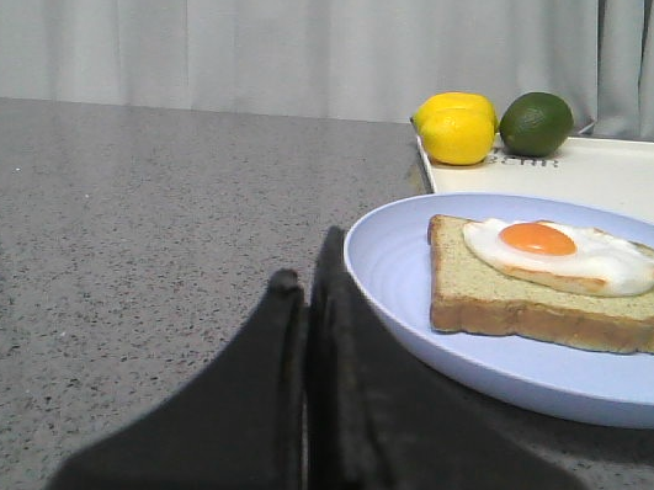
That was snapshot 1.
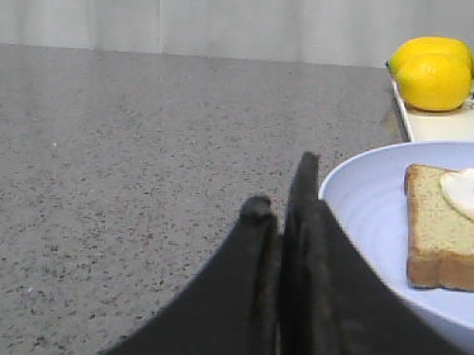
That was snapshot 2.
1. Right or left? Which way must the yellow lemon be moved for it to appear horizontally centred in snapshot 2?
left
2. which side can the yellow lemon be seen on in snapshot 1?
right
